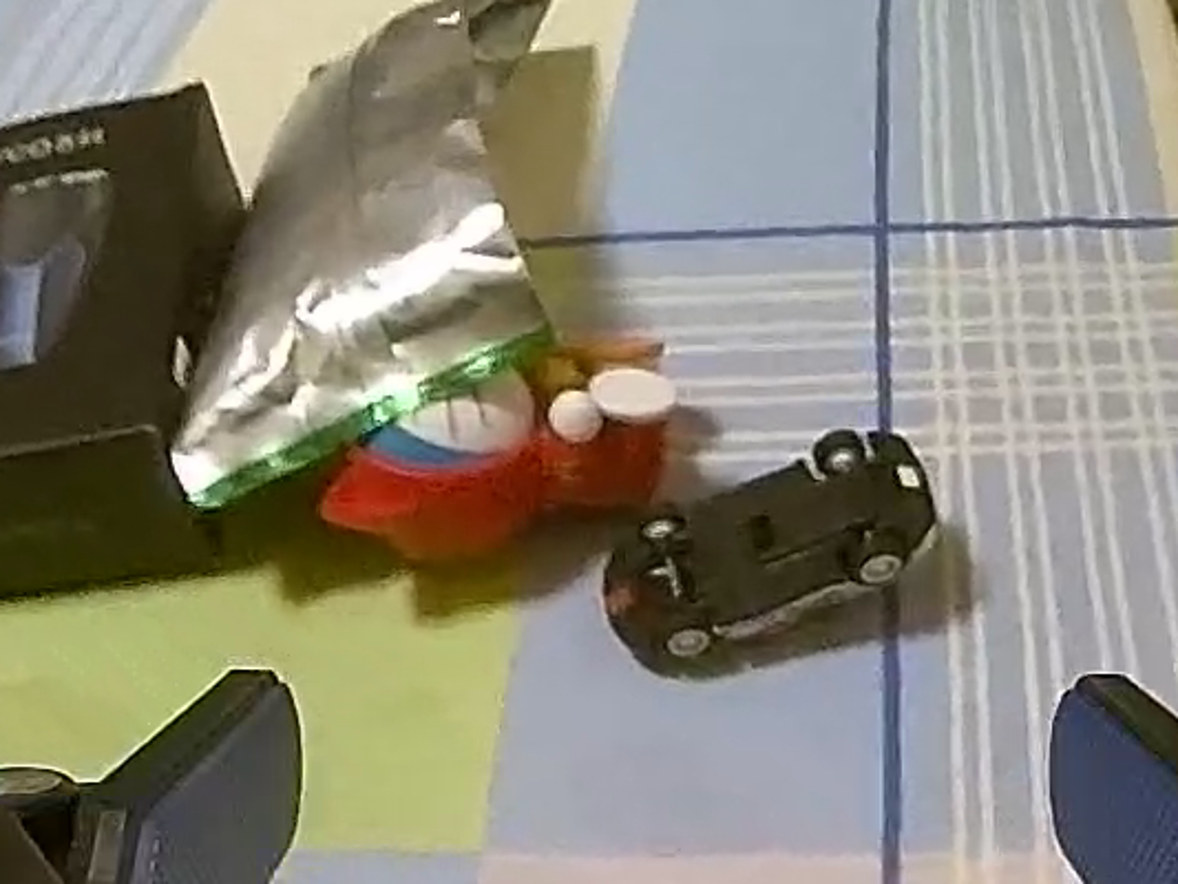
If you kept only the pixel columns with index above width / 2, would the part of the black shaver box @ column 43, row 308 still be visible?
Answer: No.
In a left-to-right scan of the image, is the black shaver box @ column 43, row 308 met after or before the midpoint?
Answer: Before.
